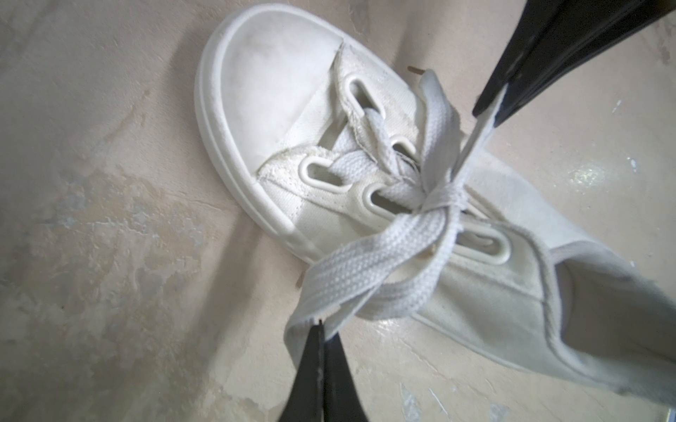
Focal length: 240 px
The knot located at column 438, row 199 and pixel column 44, row 378 differ in depth, and the closer of them is the knot located at column 438, row 199.
Pixel column 317, row 186 and the knot located at column 438, row 199 sit about 0.047m from each other.
The distance from the camera to pixel column 166, row 129 is 0.132m.
The photo places pixel column 317, row 186 at a depth of 0.100m.
Pixel column 374, row 186 appears at a camera distance of 0.096m.
distance from pixel column 97, row 108 to pixel column 44, row 378 is roughly 0.132m
From the viewpoint of this photo, pixel column 180, row 339 is 0.131m away.
The distance from the camera to pixel column 97, row 108 comes out to 0.125m.
